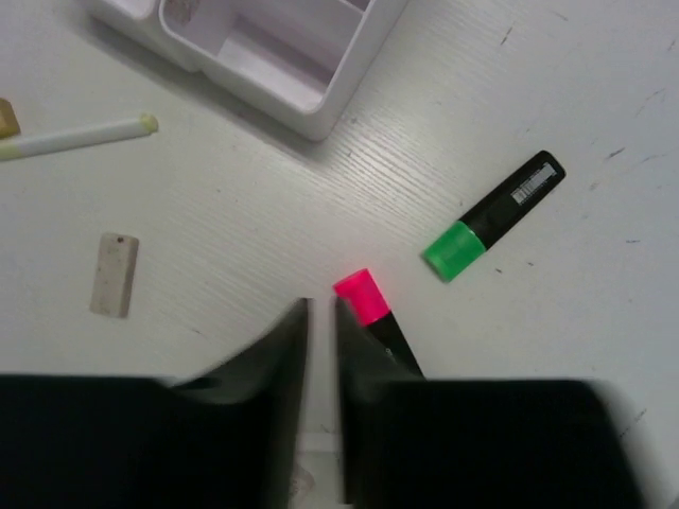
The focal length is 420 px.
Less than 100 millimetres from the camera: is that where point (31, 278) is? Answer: no
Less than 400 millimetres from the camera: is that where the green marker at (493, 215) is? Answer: yes
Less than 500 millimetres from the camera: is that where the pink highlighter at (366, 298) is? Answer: yes
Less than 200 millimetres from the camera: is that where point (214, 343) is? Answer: no
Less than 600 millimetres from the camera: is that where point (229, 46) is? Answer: yes
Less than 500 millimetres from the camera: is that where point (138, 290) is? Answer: yes
